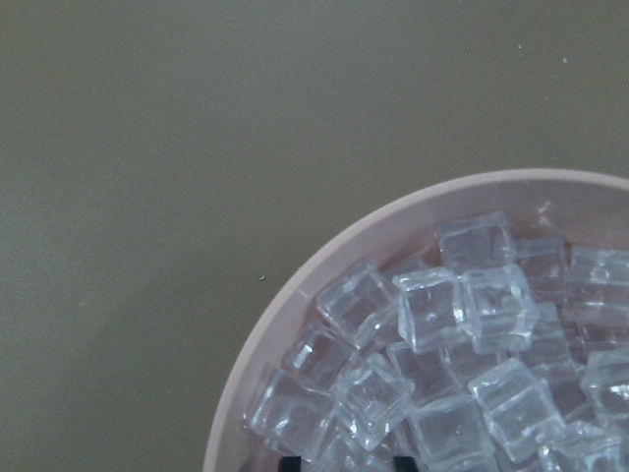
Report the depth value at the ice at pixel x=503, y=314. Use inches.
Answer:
Approx. 6.4 inches
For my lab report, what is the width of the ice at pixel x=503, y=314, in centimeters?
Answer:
Approx. 2.5 centimeters
